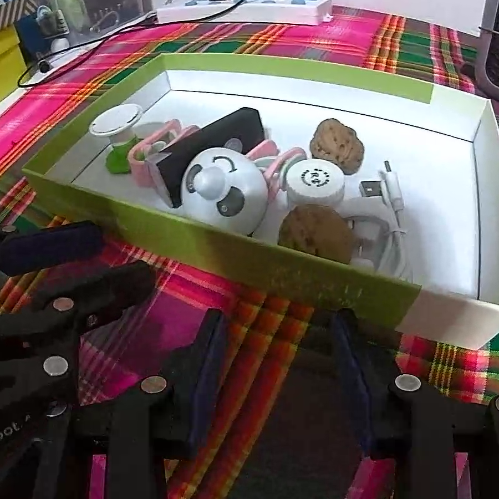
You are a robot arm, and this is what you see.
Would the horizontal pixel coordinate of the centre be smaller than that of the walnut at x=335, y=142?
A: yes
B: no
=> A
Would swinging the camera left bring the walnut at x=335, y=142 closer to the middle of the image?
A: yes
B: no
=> B
